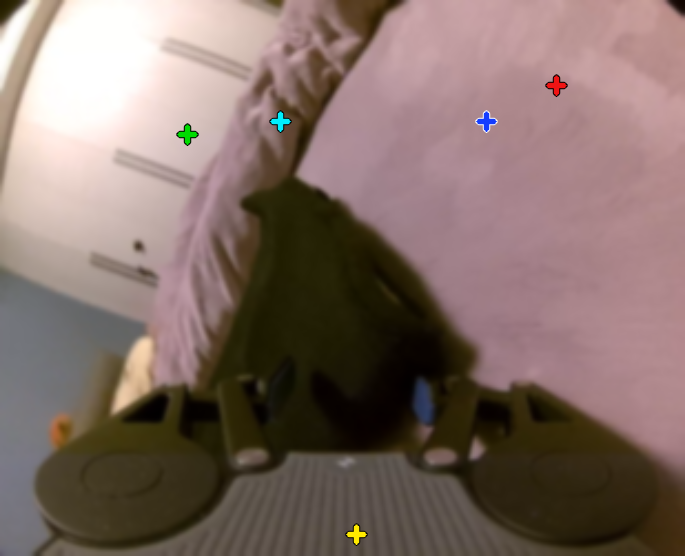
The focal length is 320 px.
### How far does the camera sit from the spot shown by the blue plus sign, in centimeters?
15.4cm.

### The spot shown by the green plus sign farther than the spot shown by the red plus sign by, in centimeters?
155.4cm.

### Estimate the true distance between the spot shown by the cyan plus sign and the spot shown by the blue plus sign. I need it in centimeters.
41.1cm.

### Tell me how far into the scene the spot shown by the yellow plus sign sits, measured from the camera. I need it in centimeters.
3.8cm.

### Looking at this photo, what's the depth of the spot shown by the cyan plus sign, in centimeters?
46.8cm.

